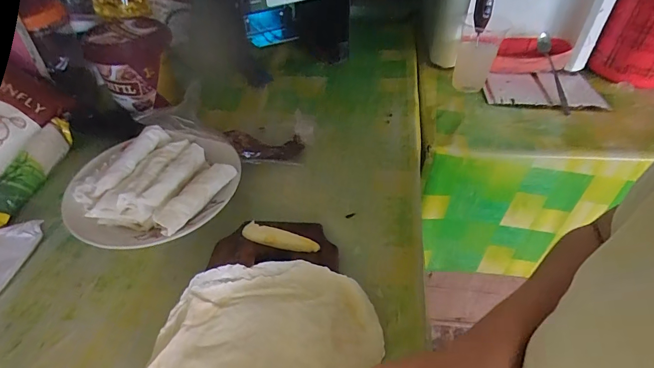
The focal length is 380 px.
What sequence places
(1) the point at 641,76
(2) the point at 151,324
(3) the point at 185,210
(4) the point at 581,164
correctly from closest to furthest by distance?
(2) the point at 151,324
(3) the point at 185,210
(4) the point at 581,164
(1) the point at 641,76

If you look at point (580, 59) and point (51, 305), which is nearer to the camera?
point (51, 305)

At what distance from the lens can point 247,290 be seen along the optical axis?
38.1 cm

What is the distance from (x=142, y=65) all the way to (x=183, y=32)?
0.982 feet

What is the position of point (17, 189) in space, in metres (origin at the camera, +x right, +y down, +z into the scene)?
(-0.401, 0.007, 0.498)

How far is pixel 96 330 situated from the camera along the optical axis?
14.41 inches

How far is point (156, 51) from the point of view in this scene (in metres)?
0.628

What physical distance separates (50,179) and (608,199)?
854mm

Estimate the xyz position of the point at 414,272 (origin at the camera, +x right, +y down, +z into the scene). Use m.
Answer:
(0.095, 0.097, 0.421)

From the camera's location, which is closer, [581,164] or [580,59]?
[581,164]

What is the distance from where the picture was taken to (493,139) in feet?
2.003

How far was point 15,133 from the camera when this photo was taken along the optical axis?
489 mm

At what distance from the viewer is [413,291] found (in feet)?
1.317

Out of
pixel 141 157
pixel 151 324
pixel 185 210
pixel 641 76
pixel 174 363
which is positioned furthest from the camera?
pixel 641 76

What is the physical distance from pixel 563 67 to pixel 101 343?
34.78 inches

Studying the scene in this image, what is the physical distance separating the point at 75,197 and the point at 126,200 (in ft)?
0.247

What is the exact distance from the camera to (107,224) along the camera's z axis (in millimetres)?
444

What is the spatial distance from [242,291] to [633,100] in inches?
31.27

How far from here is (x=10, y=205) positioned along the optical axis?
49.2cm

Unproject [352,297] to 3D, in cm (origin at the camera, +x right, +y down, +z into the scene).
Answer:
(2.4, 10.8, 36.7)

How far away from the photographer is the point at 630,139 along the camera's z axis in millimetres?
637

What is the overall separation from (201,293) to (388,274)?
192 millimetres

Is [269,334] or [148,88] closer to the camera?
[269,334]
